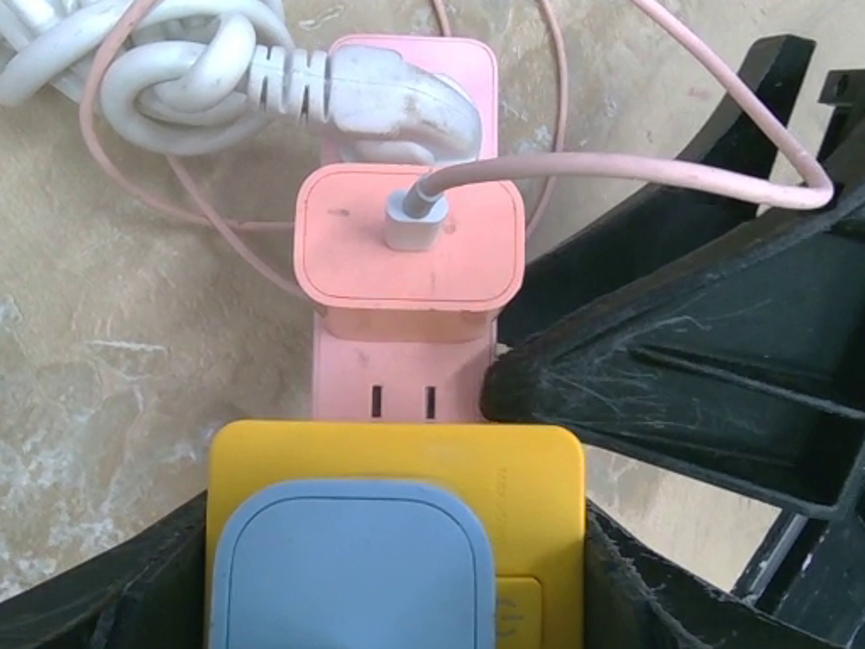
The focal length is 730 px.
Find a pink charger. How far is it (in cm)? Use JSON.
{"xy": [457, 266], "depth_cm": 13.3}
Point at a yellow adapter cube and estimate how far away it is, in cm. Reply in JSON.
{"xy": [391, 453], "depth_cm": 11.2}
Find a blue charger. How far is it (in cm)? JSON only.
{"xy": [349, 626], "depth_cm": 9.6}
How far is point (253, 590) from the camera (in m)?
0.097
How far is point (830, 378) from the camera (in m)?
0.157
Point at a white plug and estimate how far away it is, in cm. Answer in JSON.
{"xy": [391, 92], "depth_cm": 15.0}
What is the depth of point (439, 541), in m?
0.099
